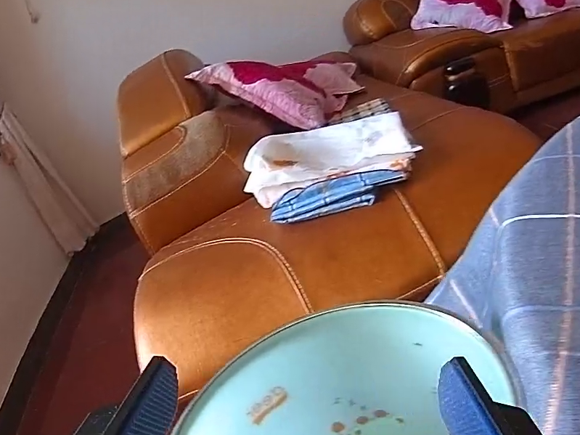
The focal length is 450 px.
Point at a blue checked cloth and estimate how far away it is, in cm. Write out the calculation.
Location: (340, 194)
Opposite edges: (271, 209), (403, 179)
Size in the image = sqrt((403 - 271)**2 + (209 - 179)**2) = 135 px
True size ~ 27.3 cm
Depth = focal length * true size / size in the image = 450 * 27.3 / 135 = 91.0 cm
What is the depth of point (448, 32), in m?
1.62
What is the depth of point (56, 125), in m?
2.22
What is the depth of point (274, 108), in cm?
134.9
